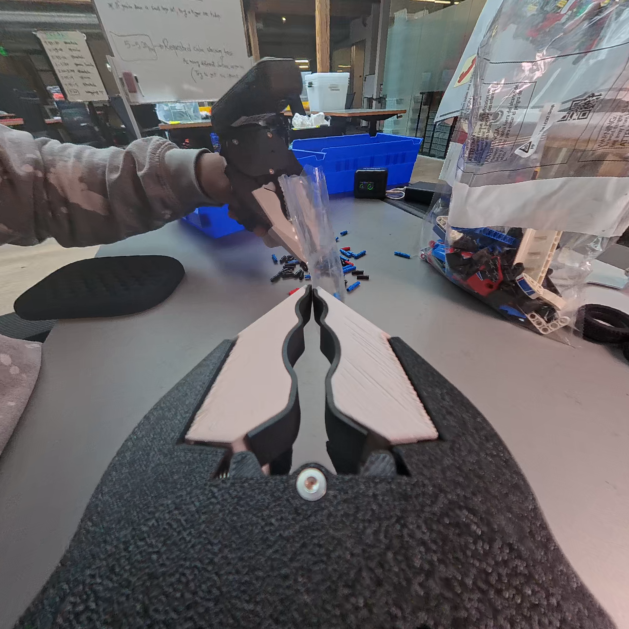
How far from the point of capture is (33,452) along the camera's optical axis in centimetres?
18.7

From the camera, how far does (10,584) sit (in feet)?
0.440

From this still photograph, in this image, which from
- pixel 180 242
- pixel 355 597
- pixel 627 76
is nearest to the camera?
pixel 355 597

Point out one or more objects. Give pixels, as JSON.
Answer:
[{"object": "small clear bag", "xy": [311, 218]}]

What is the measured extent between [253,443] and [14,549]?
0.196 meters

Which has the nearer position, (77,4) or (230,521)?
(230,521)

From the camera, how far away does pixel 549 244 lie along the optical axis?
25.1 centimetres

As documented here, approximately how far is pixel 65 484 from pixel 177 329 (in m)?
0.149

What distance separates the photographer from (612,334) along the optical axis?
235 mm

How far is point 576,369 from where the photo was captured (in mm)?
224

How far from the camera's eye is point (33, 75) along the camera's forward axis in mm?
3799

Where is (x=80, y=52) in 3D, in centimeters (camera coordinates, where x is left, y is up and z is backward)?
(143.2, 160.5, -161.7)

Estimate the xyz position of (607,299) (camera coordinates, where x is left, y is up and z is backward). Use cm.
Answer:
(-32.1, 1.6, -28.9)

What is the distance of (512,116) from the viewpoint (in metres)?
0.189

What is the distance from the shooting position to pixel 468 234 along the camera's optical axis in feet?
0.923

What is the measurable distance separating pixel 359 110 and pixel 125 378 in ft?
12.062

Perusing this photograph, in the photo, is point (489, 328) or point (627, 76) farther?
point (489, 328)

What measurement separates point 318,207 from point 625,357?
29.5 cm
